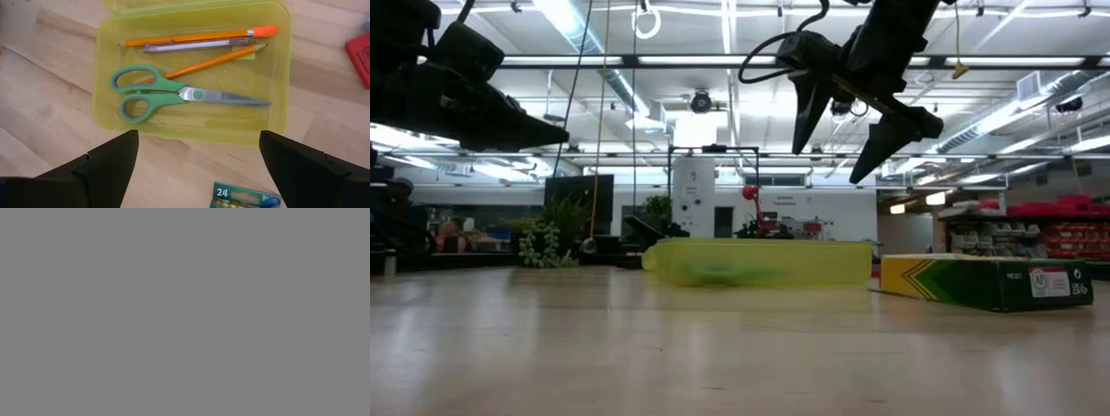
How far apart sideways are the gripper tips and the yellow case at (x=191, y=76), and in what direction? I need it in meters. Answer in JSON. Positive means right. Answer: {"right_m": -0.002}
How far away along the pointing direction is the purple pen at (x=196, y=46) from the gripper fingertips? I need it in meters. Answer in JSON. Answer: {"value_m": 0.142}
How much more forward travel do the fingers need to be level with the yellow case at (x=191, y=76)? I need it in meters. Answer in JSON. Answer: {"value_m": 0.139}
